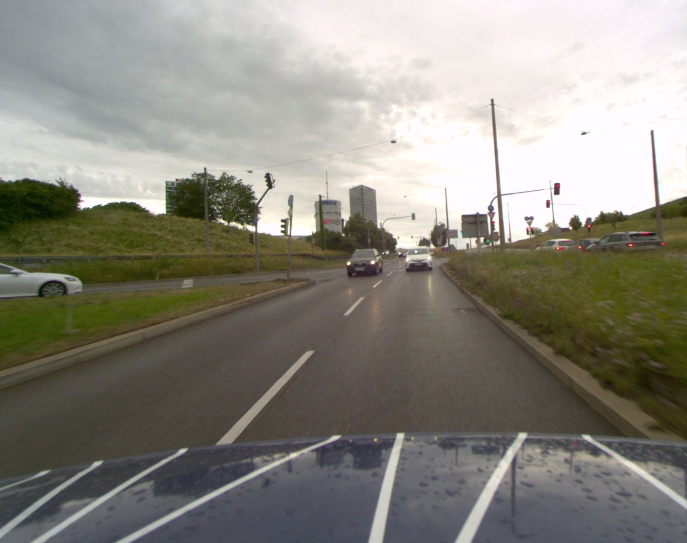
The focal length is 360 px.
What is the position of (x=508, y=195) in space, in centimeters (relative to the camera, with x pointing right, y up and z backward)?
(1390, 636, -2819)

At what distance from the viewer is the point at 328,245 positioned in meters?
70.2

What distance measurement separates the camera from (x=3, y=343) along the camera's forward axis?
24.1 ft

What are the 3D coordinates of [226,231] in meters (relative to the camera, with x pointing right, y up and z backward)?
(-16.73, 6.05, -57.24)

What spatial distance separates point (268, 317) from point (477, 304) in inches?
214

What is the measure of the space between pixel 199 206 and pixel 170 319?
61.8 metres

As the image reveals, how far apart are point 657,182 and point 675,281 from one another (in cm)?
3190

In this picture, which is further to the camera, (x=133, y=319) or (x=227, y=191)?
(x=227, y=191)

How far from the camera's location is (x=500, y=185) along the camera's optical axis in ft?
81.5

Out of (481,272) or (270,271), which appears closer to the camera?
(481,272)

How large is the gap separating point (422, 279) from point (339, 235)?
52.7m

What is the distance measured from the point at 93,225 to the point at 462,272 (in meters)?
44.5

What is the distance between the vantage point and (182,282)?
2388 centimetres

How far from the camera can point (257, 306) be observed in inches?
474

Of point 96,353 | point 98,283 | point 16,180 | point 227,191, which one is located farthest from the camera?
point 227,191

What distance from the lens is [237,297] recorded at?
12680 mm

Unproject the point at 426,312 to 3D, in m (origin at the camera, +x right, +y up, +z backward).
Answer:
(2.19, -1.04, -9.11)

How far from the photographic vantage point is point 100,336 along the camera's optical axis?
7767 millimetres

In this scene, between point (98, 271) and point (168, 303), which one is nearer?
point (168, 303)

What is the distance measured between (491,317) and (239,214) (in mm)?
64459

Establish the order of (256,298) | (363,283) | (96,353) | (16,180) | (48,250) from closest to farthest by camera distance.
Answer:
(96,353)
(256,298)
(363,283)
(48,250)
(16,180)

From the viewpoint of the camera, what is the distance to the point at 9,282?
13.9 metres

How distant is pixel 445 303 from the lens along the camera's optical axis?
1017 centimetres
